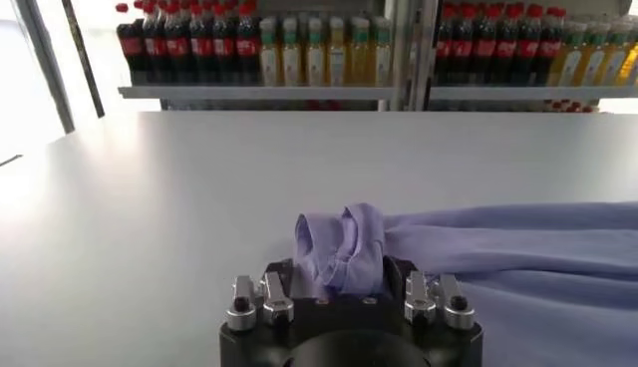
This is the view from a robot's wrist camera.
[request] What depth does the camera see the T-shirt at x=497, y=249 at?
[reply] ~246mm
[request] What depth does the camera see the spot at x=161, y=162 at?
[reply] ~398mm
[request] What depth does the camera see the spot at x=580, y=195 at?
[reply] ~340mm
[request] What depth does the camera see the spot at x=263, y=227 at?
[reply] ~289mm
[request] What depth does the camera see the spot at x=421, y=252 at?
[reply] ~261mm
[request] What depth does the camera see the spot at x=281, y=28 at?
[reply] ~1038mm
